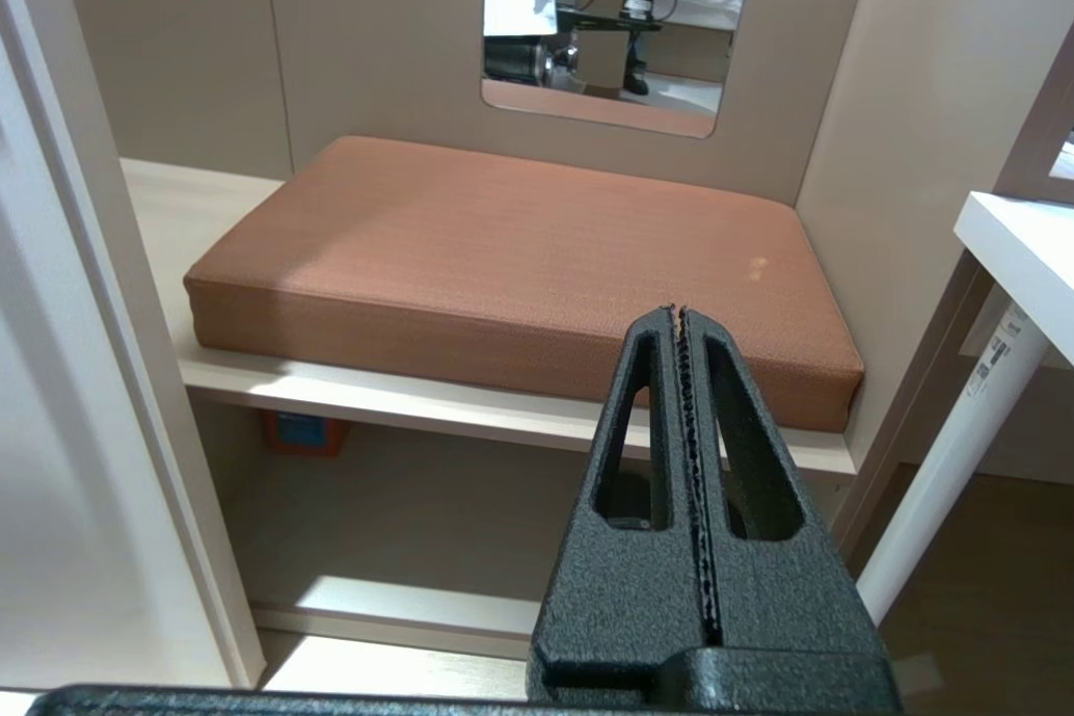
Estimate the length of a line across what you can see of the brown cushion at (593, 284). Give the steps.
Actual size ≈ 67.0 cm
Endpoints: (225, 233), (843, 320)
Size in the image = √((843 − 225)² + (320 − 233)²) = 624 px
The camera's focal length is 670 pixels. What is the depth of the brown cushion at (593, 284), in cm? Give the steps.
Distance = focal length × actual size ÷ size in the image = 670 × 67.0 ÷ 624 = 71.9 cm
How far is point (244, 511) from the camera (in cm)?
93.9
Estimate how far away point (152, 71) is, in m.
0.943
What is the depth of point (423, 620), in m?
0.869
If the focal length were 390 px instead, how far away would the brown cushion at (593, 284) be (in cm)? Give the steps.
Distance = focal length × actual size ÷ size in the image = 390 × 67.0 ÷ 624 = 41.9 cm
